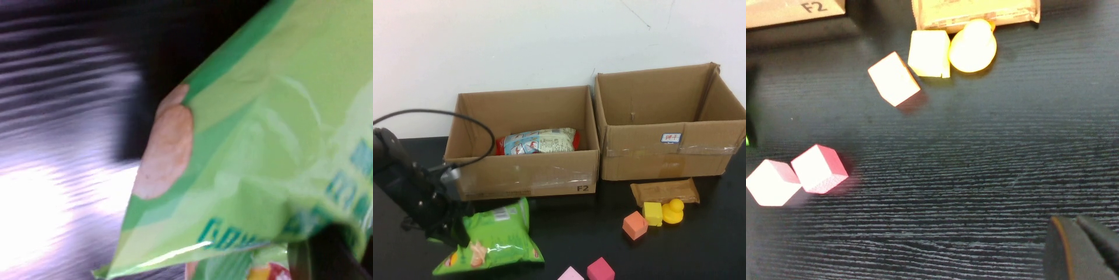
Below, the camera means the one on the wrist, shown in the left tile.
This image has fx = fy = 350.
Distance of the spot at (69, 174) from the lens? -> The depth is 13.3 cm.
Camera-to-spot at (107, 126) range? -> Close to 12.8 cm.
For this image, determine the depth of the spot at (321, 236). -> That's 9.0 cm.
What is the true 3D distance from the spot at (352, 256) to the spot at (364, 261)? -> It's about 1.2 cm.
Let me know the depth of the spot at (324, 266). -> Roughly 7.8 cm from the viewpoint.
Tell me how far into the scene the spot at (364, 261) sits, measured from the camera. -> I'd estimate 9.2 cm.
Kindly provide the distance between the spot at (321, 236) and the spot at (325, 271). -> I get 1.5 cm.
